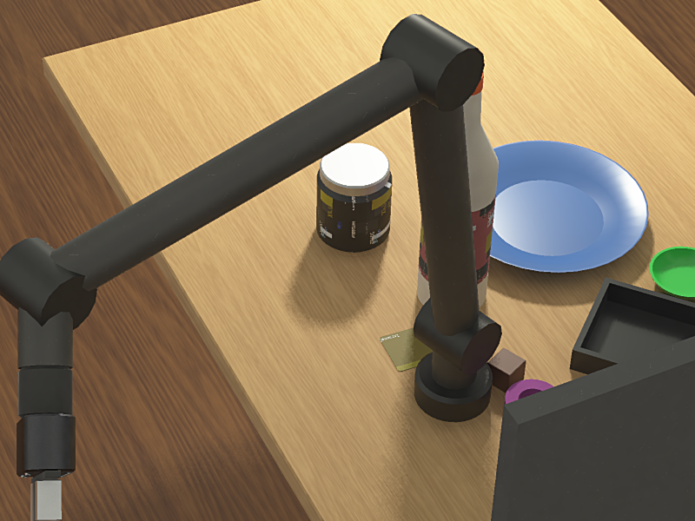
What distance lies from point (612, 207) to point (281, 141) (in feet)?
2.218

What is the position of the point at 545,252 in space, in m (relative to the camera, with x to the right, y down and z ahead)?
(0.221, -0.009, 2.075)

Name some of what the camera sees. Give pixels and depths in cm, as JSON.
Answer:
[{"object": "jar", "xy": [354, 198], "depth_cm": 201.7}]

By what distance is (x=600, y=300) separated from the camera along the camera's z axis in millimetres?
1984

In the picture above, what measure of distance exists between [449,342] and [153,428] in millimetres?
1203

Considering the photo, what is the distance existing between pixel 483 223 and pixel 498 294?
5.23 inches

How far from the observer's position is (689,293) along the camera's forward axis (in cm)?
203.1

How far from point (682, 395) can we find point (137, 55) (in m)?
1.179

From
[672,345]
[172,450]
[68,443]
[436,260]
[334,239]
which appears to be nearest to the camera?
[672,345]

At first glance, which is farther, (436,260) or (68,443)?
(436,260)

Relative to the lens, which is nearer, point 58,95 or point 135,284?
point 58,95

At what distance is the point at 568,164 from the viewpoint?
217.3cm

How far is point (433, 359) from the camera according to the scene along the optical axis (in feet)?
6.158

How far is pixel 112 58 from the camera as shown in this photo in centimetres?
232.9

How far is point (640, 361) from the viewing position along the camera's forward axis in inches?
51.45

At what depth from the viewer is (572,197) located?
7.035 feet

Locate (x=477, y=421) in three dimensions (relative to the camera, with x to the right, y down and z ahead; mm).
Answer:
(133, 165, 1893)

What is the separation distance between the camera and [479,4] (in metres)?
2.428
